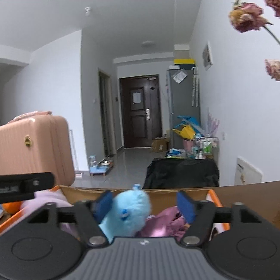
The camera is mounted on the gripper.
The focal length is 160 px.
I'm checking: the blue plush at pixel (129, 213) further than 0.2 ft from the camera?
yes
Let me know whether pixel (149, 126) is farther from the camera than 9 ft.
yes
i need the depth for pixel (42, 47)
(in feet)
roughly 8.1 ft
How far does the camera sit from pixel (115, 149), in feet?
roughly 12.9 ft
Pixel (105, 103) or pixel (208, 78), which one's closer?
pixel (208, 78)
